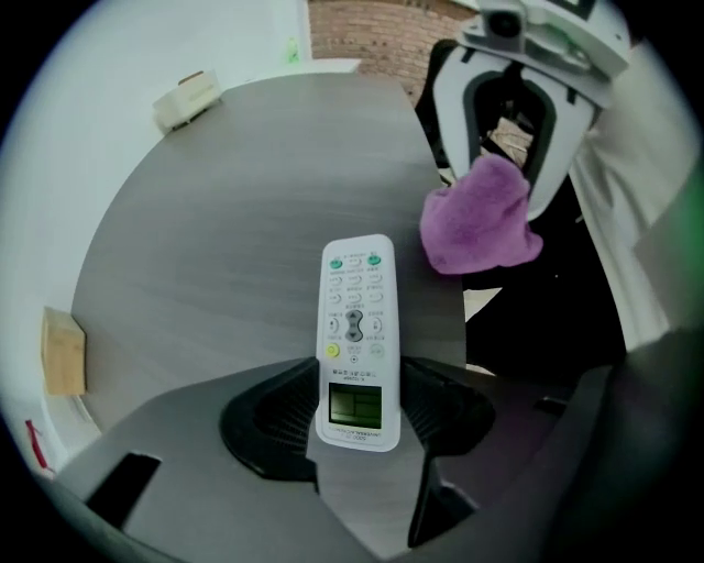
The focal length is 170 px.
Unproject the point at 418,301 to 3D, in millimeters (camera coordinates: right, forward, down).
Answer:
(49, 121, 18)

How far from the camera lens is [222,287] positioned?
11.9 cm

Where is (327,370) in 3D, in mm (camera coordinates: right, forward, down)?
(-15, 86, 52)

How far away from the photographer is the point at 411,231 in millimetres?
141

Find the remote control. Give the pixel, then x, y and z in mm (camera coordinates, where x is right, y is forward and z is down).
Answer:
(356, 330), at (2, 89, 29)

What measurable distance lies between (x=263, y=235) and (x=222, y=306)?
70mm

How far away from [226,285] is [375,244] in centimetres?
12.6

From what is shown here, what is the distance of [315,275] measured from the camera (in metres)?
0.12

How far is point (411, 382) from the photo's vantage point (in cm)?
7.4

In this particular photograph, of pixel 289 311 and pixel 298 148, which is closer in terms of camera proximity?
pixel 289 311

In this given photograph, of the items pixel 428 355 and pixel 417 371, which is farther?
pixel 428 355

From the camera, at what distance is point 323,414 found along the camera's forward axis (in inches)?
3.10

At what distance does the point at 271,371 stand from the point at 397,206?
0.16 metres

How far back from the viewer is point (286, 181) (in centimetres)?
15.7

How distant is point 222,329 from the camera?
108 millimetres

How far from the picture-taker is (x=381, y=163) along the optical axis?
172 millimetres

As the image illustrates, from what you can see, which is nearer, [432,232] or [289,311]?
[432,232]

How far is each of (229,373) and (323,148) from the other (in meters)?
0.26
